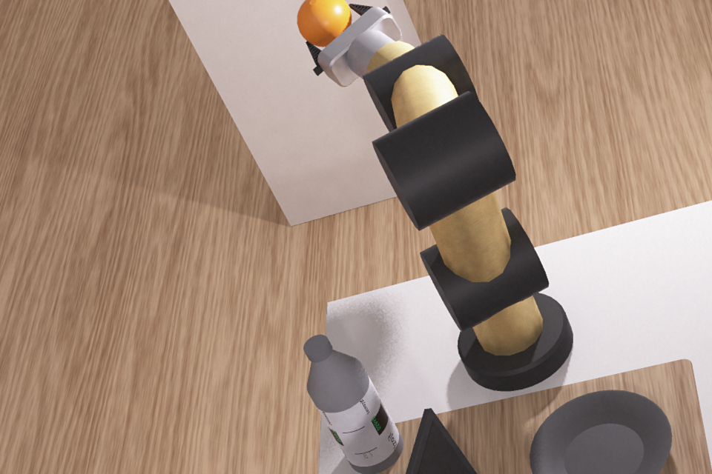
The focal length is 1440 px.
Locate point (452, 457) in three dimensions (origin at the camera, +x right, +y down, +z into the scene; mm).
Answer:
(98, 223, 1449)

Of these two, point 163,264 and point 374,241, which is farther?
point 163,264

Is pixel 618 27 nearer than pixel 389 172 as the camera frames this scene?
No

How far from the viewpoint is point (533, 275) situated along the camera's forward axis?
5.287 ft

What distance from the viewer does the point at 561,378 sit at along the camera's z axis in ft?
5.51

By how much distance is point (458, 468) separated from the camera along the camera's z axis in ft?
4.78

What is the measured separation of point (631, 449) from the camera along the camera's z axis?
61.41 inches

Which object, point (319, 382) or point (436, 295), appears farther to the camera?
point (436, 295)

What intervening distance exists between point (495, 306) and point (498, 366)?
3.68 inches

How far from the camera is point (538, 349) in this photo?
167.6 centimetres

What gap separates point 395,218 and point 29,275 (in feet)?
3.06

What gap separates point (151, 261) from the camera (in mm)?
3237

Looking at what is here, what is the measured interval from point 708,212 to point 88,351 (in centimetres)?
166.4

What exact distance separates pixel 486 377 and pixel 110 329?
1.58 meters

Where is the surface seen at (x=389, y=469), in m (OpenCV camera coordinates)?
(0.038, 0.271, 1.674)

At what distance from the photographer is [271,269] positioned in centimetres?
305.5

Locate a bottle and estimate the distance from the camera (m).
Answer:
(351, 408), 1.608 m

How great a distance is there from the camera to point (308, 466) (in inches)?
102.14
